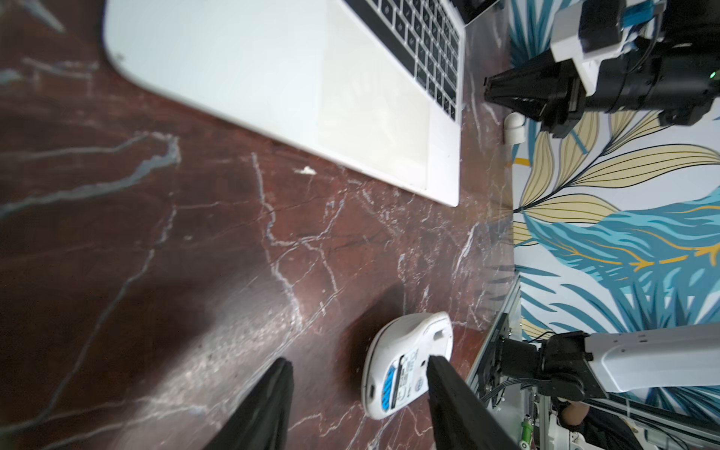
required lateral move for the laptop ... Left.
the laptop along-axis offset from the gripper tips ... 11.4cm.
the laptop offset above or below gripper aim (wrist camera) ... 9.4cm up.
